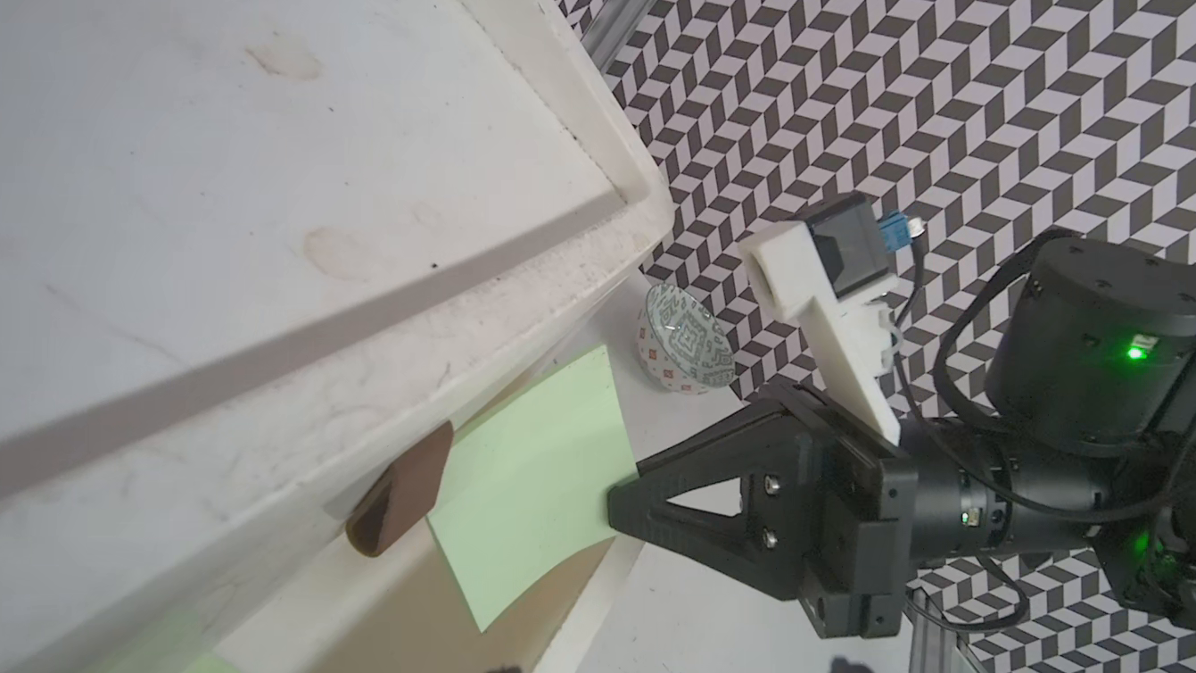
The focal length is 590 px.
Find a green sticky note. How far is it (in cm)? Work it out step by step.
Pixel: (539, 460)
Opposite edges: (440, 549), (625, 434)
Apparent span = sqrt((625 - 440)^2 + (549 - 434)^2) = 218 px
Physical span: about 7.8 cm
Distance = focal length * physical span / apparent span = 590 * 7.8 / 218 = 21.1 cm
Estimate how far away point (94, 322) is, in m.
0.09
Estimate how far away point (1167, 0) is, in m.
0.50
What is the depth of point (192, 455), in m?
0.08
